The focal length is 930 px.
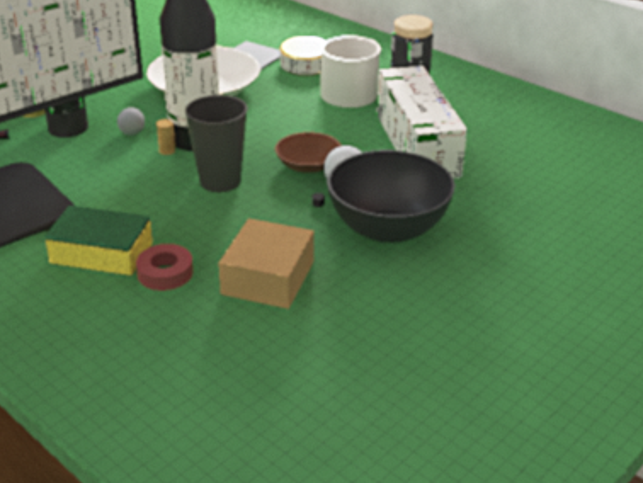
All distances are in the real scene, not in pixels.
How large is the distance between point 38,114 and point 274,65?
15.69 inches

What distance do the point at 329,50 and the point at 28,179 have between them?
1.669 ft

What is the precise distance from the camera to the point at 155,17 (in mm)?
1716

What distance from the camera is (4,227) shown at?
113.9cm

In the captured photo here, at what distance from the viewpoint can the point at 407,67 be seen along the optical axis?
138.7 centimetres

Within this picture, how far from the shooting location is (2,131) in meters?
1.329

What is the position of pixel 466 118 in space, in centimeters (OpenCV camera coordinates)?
(21.8, -18.5, 140.2)

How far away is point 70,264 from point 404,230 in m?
0.394

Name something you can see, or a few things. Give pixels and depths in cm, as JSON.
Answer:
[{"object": "sponge", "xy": [99, 238], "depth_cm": 106.9}, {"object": "cup", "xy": [218, 140], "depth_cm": 117.0}, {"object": "box", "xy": [421, 118], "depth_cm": 124.4}, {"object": "bowl", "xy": [390, 194], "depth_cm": 120.0}]

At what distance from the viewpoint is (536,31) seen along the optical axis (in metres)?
1.494

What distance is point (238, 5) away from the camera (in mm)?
1766

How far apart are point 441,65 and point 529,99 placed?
6.86 inches

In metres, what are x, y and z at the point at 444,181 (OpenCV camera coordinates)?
(0.152, -0.075, 1.154)

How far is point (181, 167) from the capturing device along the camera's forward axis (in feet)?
4.194

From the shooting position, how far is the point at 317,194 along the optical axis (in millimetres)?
1203
